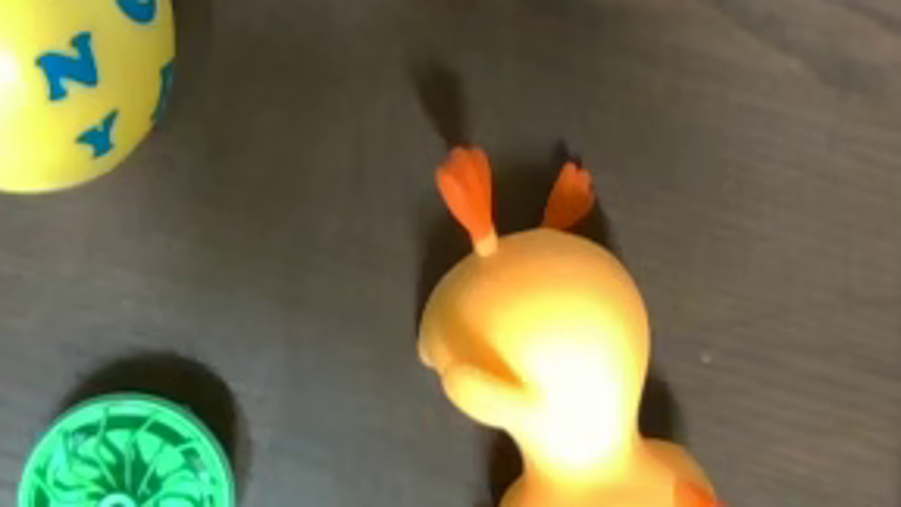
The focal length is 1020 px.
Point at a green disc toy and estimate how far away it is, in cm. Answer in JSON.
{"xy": [123, 496], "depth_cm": 24.0}
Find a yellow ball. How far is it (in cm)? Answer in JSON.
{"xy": [26, 26], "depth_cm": 20.3}
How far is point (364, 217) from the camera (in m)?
0.27
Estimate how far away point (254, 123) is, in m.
0.27
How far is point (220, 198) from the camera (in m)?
0.27
